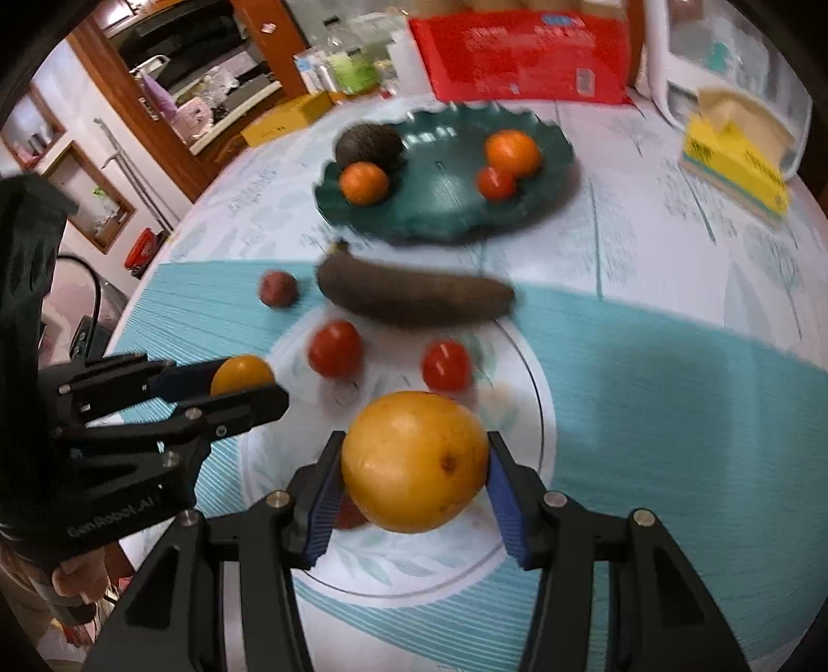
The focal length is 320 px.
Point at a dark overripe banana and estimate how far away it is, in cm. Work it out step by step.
Location: (414, 300)
Opposite edges: (405, 329), (420, 267)
Span in the image = √((420 - 405)² + (329 - 267)²) = 64 px
Real span ≈ 3.7 cm
Depth = focal length · real span / span in the image = 320 · 3.7 / 64 = 18.5 cm
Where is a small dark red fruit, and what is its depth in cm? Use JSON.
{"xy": [278, 288], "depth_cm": 21.6}
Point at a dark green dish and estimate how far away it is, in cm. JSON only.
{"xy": [445, 207], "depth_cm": 23.0}
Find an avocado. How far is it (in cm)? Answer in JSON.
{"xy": [369, 145], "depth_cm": 23.5}
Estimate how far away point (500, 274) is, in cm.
19.6
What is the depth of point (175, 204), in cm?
104.1
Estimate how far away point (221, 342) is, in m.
0.245
